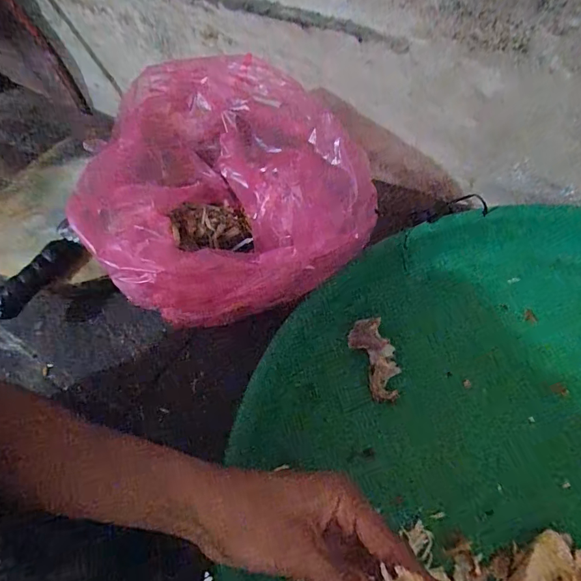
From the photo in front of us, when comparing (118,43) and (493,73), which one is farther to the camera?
(118,43)

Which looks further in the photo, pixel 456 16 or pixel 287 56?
pixel 287 56

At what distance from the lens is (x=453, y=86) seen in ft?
1.554

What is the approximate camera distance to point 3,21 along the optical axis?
78.0 cm

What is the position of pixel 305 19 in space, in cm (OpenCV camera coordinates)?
(1.7, -30.8, 49.3)

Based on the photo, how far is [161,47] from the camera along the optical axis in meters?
0.667

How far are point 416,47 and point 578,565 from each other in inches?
19.14

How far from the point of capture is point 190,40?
623 mm

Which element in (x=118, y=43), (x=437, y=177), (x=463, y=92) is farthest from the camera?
(x=118, y=43)

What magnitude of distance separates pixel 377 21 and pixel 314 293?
0.297 meters

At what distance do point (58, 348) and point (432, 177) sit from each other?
490mm

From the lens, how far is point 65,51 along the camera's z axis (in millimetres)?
832

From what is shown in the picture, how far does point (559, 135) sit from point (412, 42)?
180 mm

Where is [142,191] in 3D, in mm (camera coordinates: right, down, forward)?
(-154, -102, 449)

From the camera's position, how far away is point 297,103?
496mm

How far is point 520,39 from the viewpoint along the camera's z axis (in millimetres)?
404

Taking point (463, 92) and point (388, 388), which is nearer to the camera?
point (388, 388)

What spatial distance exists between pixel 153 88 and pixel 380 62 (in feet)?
0.856

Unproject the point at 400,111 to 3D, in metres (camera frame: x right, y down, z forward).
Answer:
(0.133, -0.217, 0.524)

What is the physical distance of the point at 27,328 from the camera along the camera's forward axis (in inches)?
18.89

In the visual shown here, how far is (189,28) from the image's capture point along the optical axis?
0.606m

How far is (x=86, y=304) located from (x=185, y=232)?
0.134 m

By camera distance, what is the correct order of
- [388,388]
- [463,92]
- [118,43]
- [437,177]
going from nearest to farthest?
[388,388] < [463,92] < [437,177] < [118,43]
